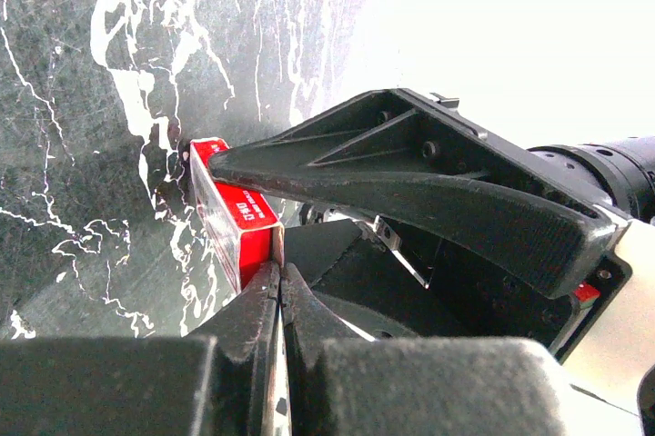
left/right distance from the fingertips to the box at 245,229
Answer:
0.4 in to the left.
